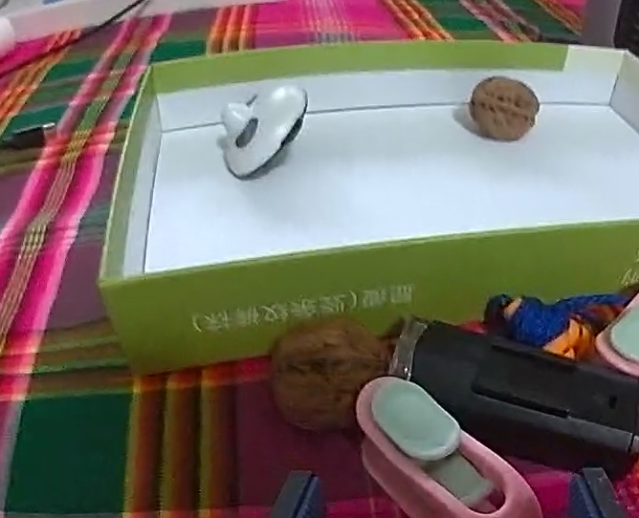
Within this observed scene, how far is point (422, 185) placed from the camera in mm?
228

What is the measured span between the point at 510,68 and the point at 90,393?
0.774 ft

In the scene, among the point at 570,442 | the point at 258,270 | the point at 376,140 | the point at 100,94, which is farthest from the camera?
the point at 100,94

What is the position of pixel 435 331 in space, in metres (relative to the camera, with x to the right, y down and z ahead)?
(0.029, 0.018, 0.143)

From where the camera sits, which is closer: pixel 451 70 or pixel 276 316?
pixel 276 316

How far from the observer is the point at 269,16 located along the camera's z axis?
1.312ft

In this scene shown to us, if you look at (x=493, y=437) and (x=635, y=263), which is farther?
(x=635, y=263)

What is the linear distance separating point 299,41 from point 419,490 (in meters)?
0.305

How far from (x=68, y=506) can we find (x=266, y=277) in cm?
7.9

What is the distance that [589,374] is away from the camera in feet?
0.434

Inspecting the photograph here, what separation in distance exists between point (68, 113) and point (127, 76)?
0.047m

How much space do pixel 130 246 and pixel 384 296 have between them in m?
0.080

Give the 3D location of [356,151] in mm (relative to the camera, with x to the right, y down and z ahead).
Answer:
(15, -46, 248)

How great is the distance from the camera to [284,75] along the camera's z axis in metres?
0.262

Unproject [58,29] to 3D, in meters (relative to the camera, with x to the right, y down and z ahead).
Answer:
(-0.217, -0.187, 0.420)

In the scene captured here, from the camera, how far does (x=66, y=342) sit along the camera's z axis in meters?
0.174

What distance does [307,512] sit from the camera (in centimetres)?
10.3

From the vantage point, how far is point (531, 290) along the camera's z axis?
0.534ft

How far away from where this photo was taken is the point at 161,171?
0.788ft

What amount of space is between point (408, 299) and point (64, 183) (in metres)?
0.169

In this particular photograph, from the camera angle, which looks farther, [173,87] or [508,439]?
[173,87]

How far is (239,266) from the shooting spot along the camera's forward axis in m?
0.144

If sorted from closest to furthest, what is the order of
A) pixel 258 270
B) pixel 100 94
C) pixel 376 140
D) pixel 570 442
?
pixel 570 442, pixel 258 270, pixel 376 140, pixel 100 94
